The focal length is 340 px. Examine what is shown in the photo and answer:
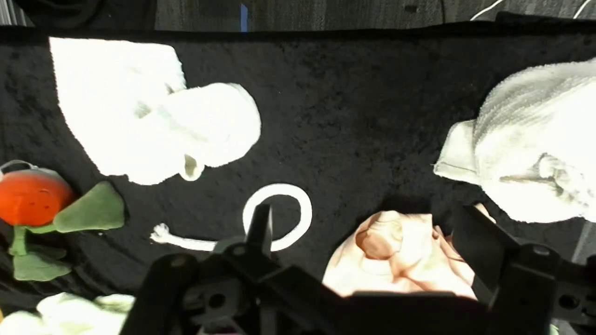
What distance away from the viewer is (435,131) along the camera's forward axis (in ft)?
1.306

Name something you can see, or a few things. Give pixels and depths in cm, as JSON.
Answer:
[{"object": "white towel", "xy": [121, 107], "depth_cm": 39.2}]

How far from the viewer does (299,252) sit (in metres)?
0.483

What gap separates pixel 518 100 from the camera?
332 mm

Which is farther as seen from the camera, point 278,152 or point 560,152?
point 278,152

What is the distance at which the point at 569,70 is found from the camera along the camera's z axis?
33.1cm

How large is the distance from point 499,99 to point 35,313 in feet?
2.358

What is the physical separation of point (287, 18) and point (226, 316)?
4.143 feet

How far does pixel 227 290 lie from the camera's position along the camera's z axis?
0.109 m

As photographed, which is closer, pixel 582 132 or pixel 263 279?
pixel 263 279

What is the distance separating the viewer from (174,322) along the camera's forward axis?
84 millimetres

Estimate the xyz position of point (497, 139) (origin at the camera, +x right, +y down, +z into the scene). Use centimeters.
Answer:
(19.7, -3.1, 34.0)

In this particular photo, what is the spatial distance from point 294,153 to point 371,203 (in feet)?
0.396

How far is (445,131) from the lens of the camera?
397mm

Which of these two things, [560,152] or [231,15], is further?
[231,15]

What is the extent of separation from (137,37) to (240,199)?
227 millimetres

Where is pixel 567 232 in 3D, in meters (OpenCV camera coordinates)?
(0.343, 0.081, 0.438)

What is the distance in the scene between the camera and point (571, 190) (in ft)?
1.082
